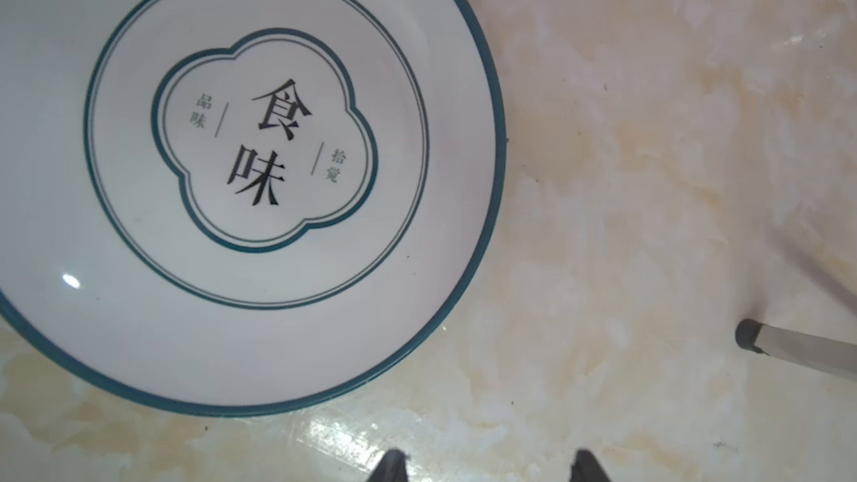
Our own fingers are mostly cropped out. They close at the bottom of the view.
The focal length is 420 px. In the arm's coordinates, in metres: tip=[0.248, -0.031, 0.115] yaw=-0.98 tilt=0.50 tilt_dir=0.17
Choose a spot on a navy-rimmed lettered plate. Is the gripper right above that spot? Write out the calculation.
Navy-rimmed lettered plate: pixel (213, 125)
Going straight down, the gripper lands at: (430, 346)
Error right in the picture ≈ -0.091 m
Error up in the picture ≈ 0.092 m
Picture right, in the arm's axes = (cos(yaw), sin(yaw)) = (cos(-0.98), sin(-0.98)) = (0.557, -0.830)
Picture up, in the arm's axes = (-sin(yaw), cos(yaw)) = (0.830, 0.557)
Move = error right × picture right + error up × picture up = -0.091 × (0.557, -0.830) + 0.092 × (0.830, 0.557) = (0.026, 0.127) m
Goal = tip + move = (0.248, -0.031) + (0.026, 0.127) = (0.274, 0.096) m
Length of the move = √(0.026² + 0.127²) = 0.130 m
Lined up (within 0.02 m)? 0.130 ≥ 0.02, so no
